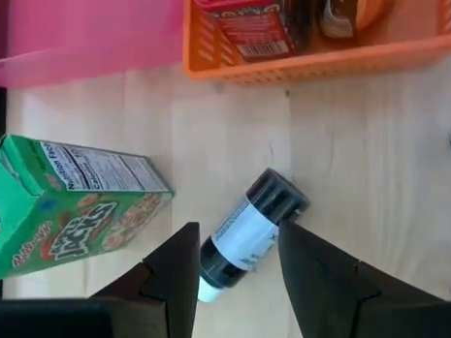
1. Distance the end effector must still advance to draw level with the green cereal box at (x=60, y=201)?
4.7cm.
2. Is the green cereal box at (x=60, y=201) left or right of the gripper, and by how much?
Left: 8.5cm.
